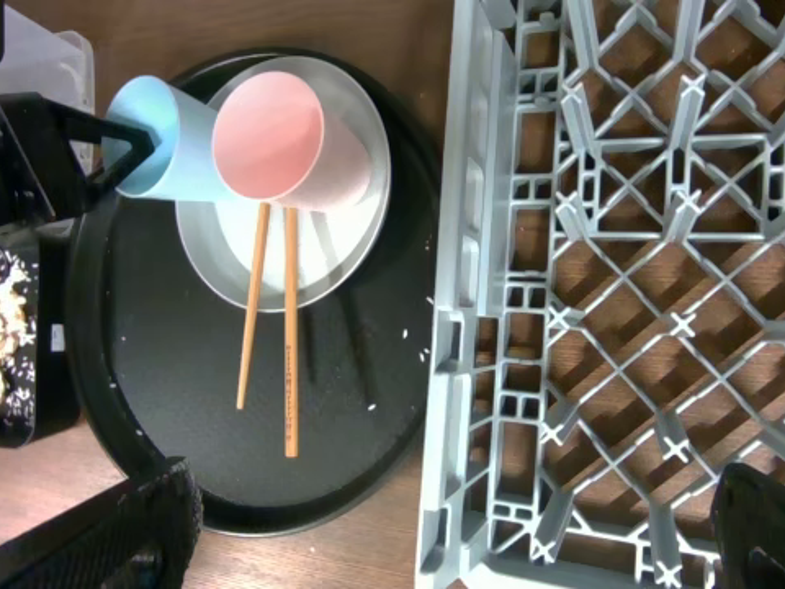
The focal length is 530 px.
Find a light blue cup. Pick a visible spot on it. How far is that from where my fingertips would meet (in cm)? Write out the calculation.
Where the fingertips would meet: at (447, 488), depth ≈ 9.5 cm
Light blue cup: at (175, 177), depth ≈ 33.6 cm
Ahead = object depth - fingertip depth = 33.6 - 9.5 = 24.1 cm
Right of the fingertips ≈ -17.3 cm
Down from the fingertips ≈ -10.9 cm
Distance = √(ahead² + right² + down²) = √(24.1² + (-17.3)² + (-10.9)²) = 31.6 cm
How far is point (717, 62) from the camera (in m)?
0.311
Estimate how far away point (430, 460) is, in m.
0.251
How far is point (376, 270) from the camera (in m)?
0.374
